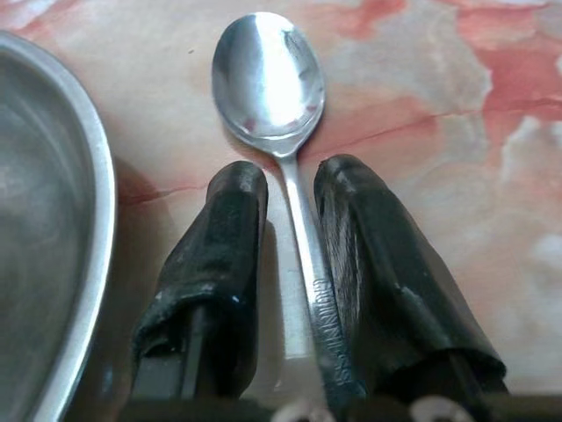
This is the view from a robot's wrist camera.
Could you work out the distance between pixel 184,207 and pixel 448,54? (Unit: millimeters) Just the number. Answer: 122
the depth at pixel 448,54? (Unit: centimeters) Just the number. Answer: 15
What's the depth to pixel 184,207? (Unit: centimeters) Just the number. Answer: 11
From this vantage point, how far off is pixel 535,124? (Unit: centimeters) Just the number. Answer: 12
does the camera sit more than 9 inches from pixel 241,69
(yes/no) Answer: No.
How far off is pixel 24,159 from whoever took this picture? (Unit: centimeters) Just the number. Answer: 12
